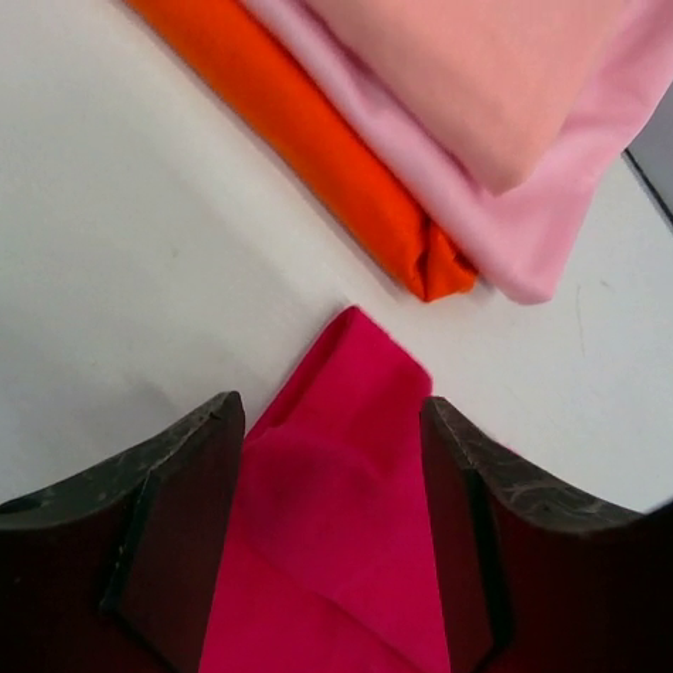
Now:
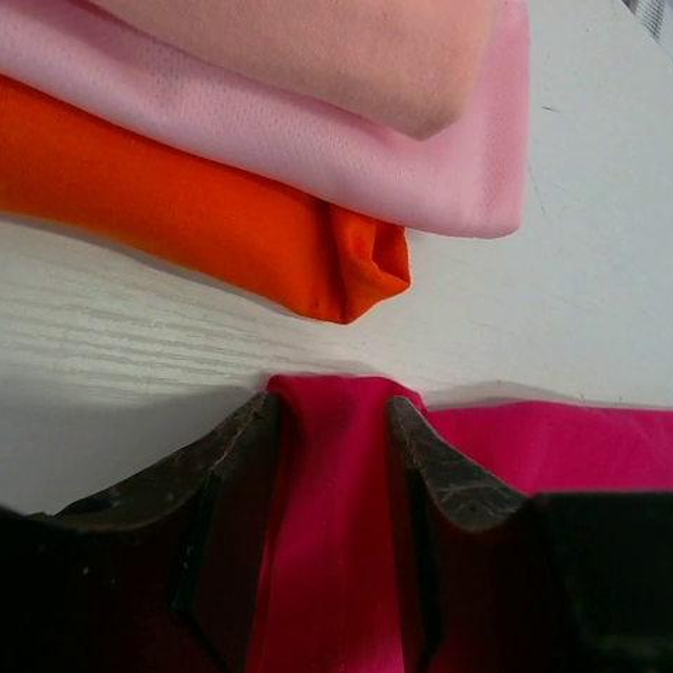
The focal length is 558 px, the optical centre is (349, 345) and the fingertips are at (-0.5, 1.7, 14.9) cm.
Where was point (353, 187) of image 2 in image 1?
[449, 215]
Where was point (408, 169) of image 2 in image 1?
[486, 221]
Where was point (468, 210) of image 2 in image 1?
[517, 266]
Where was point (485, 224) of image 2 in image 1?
[525, 283]
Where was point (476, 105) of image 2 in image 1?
[542, 212]
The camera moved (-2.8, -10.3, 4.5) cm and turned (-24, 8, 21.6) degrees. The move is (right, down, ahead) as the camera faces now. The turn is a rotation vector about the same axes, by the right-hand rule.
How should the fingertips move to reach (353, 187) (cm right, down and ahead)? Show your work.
Same point in image 1: (449, 215)
Lens distortion: small
Without the rotation = (449, 215) rotated by (24, -8, -21.6) degrees = (267, -89)
Parallax in y = -89 - 187 = -276 px
Pixels from centre = -89 - 345 = -434 px
Depth = (focal length * move down - pixels from centre * move ahead) / parallax = (558 * (-10.3) - (-434) * 4.5) / (-276) = (-5747.4 - (-1953)) / (-276) = -3794.4 / (-276) = 13.7 cm
Right of the camera = (x - centre x) * depth / focal length = (353 - 349) * 13.7 / 558 = 0.1 cm
Down from the camera = (y - centre y) * depth / focal length = (187 - 345) * 13.7 / 558 = -3.9 cm
Offset = (right, down, depth) - fingertips = (0.1, -3.9, 13.7) - (-0.5, 1.7, 14.9) = (0.6, -5.6, -1.2) cm
Would closing now pinch that exact spot? no
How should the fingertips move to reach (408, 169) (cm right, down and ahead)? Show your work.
Same point in image 1: (486, 221)
Lens distortion: small
Without the rotation = (486, 221) rotated by (24, -8, -21.6) degrees = (312, -96)
Parallax in y = -96 - 169 = -265 px
Pixels from centre = -96 - 345 = -441 px
Depth = (focal length * move down - pixels from centre * move ahead) / parallax = (558 * (-10.3) - (-441) * 4.5) / (-265) = (-5747.4 - (-1984.5)) / (-265) = -3762.9 / (-265) = 14.2 cm
Right of the camera = (x - centre x) * depth / focal length = (408 - 349) * 14.2 / 558 = 1.5 cm
Down from the camera = (y - centre y) * depth / focal length = (169 - 345) * 14.2 / 558 = -4.5 cm
Offset = (right, down, depth) - fingertips = (1.5, -4.5, 14.2) - (-0.5, 1.7, 14.9) = (2.0, -6.2, -0.7) cm
Would closing now pinch that exact spot? no
